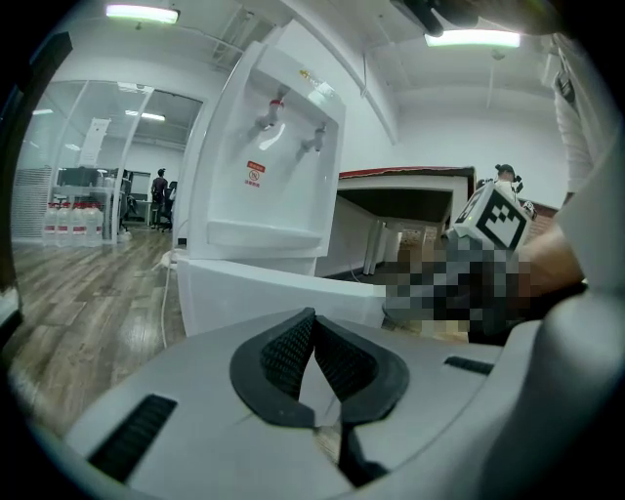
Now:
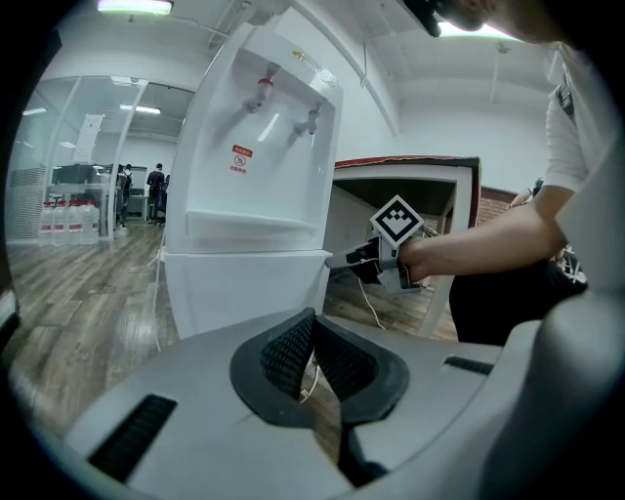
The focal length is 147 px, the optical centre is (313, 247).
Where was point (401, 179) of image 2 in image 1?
[401, 189]
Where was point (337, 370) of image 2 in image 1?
on the gripper
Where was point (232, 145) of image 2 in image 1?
[247, 160]
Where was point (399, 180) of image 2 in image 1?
[399, 190]
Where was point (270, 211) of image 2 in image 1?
[280, 222]
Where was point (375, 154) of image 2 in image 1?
[375, 163]
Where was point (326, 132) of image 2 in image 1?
[331, 147]
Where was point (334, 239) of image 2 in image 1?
[337, 246]
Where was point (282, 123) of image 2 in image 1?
[290, 139]
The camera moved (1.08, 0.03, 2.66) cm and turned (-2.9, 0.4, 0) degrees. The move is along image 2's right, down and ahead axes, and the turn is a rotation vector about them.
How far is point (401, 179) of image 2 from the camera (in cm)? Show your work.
In image 1: (401, 189)
Lens distortion: too large to triangulate
Depth: about 47.9 cm
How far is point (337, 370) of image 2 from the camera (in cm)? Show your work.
In image 1: it moves with the camera, so can't triangulate
Depth: about 7.5 cm
